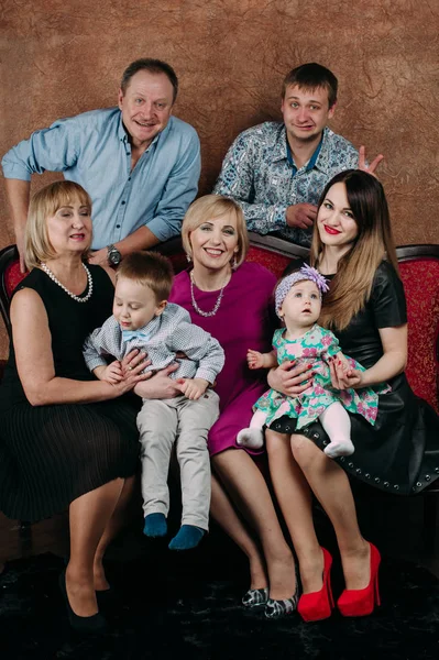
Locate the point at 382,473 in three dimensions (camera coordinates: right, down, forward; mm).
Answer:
(509, 449, 2766)

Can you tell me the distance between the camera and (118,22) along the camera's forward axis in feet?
13.3

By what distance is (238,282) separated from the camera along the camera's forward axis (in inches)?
123

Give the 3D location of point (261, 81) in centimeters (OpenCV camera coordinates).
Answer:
(19, -114, 405)

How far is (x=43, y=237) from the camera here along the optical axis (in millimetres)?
2848

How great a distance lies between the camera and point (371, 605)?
2715 millimetres

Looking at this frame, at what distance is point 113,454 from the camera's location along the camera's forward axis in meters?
2.63

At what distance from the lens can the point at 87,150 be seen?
3.60 m

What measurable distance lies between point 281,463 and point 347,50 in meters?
2.14

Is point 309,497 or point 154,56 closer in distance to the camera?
point 309,497

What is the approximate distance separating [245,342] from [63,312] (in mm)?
648

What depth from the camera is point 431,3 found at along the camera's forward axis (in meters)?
3.98

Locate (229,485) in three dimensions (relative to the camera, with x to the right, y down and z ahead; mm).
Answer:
(31, 491, 2793)

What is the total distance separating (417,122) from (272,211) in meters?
1.01

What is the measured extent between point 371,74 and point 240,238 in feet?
4.83

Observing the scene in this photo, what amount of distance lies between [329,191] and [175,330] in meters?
0.73

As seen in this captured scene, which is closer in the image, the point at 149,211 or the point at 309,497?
the point at 309,497

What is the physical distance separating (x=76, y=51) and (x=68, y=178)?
0.75 m

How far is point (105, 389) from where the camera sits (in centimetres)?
277

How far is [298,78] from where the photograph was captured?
3.52m
